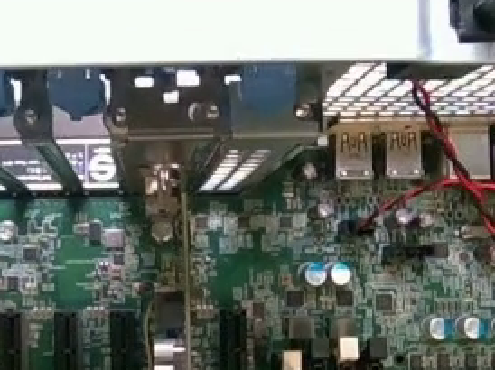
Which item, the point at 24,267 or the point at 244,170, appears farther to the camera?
the point at 24,267

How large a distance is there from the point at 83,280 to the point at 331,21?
16.7cm

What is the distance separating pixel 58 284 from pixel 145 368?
4.6cm

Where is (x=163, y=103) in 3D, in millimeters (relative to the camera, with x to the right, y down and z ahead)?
(-19, -18, 161)

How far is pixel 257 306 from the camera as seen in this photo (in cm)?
27.0

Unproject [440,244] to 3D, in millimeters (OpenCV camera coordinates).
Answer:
(71, 23, 282)

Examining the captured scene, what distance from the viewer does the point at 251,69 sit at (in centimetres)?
15.2

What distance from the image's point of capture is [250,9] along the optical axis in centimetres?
12.4

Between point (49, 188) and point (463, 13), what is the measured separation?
0.545 ft

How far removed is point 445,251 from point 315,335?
0.190ft

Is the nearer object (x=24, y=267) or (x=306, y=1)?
(x=306, y=1)

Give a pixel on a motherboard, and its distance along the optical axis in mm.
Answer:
(416, 307), 279 mm

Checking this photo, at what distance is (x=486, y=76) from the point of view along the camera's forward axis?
20.3 cm

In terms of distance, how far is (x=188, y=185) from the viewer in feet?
0.805

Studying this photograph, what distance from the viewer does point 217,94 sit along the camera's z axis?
16.3 centimetres

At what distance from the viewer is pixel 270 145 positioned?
0.176 meters

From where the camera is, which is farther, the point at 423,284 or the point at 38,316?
the point at 423,284

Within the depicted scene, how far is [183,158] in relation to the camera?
189mm
